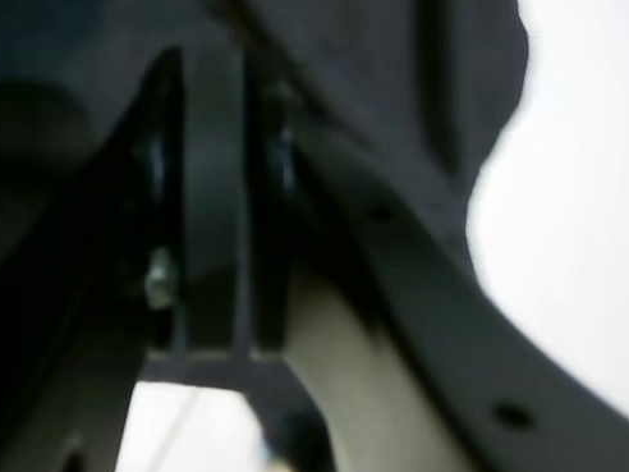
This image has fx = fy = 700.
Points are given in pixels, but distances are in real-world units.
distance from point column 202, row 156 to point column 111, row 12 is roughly 9.7cm
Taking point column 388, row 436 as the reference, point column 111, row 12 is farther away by 9.6cm.
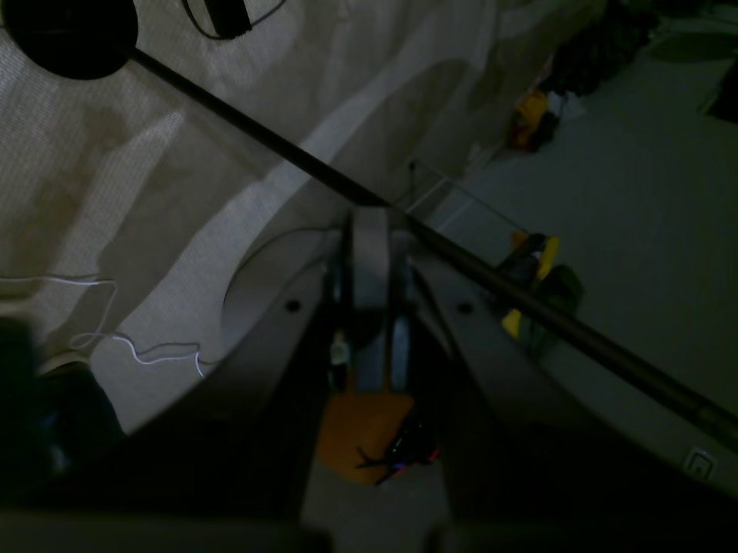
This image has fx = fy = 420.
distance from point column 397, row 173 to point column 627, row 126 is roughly 146.3cm
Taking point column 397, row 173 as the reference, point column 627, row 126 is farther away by 54.1cm.
